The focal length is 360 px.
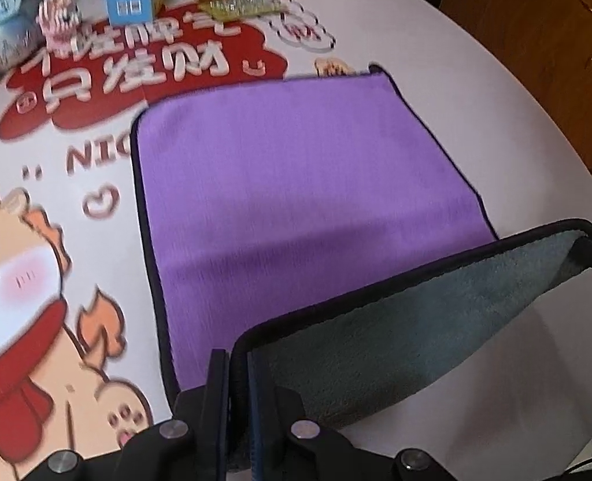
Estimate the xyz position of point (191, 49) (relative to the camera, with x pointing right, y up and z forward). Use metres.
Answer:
(-0.113, 0.229, 0.364)

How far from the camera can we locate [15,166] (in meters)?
0.24

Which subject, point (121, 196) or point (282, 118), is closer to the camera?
point (121, 196)

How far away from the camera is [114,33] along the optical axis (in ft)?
1.22

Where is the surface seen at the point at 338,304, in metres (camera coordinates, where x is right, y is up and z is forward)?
(0.017, -0.025, 0.139)

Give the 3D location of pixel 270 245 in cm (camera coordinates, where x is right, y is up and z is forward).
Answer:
(-1.8, -0.3, 24.4)

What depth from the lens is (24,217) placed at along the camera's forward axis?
22.2cm

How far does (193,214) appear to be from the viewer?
0.24 metres

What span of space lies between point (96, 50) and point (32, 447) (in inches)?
17.11

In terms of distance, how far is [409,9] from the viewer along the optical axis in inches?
22.65

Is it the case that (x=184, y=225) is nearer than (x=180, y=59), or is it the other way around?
(x=184, y=225)

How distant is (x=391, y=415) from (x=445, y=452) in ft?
0.18

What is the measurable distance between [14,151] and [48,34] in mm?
180

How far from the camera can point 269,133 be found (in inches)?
11.82

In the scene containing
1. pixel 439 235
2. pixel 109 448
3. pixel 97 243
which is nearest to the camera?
pixel 109 448

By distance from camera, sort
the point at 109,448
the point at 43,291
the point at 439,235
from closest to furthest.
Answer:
the point at 109,448 → the point at 43,291 → the point at 439,235

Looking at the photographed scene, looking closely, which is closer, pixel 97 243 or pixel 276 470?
pixel 276 470

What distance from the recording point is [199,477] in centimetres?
5.9

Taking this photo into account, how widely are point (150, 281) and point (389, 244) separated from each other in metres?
0.17

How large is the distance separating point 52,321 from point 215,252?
0.12m

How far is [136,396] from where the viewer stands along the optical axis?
18.2 cm

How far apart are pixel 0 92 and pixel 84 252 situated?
0.957 ft

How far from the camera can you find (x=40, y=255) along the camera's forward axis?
21.1 centimetres
